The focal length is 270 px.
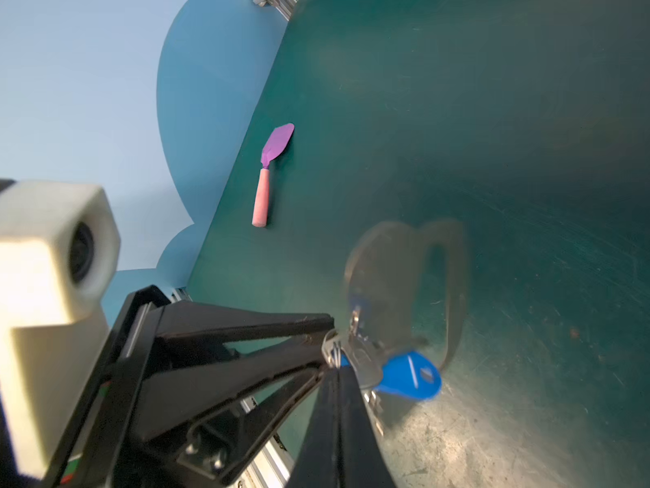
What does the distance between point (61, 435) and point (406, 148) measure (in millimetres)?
363

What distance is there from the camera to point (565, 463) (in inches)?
8.22

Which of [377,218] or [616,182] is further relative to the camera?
[377,218]

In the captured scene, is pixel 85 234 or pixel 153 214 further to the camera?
pixel 153 214

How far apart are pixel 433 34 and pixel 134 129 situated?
1.878ft

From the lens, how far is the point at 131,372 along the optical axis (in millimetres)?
110

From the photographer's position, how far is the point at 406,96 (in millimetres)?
363

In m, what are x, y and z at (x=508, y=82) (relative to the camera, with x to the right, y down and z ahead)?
(0.201, -0.165, 0.279)

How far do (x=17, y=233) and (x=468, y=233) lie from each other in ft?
1.013

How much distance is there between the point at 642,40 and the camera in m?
0.212

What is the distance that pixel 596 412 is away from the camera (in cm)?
20.2

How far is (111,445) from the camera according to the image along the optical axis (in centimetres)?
9.2

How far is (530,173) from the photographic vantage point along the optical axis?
252 millimetres

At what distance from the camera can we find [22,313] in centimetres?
6.8

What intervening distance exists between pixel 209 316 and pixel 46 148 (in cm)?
58.8

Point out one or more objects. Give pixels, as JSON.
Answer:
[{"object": "keys", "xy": [407, 375]}]

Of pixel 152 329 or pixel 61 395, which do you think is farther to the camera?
pixel 152 329

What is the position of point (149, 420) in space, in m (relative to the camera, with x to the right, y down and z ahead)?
(-0.058, 0.055, 0.099)
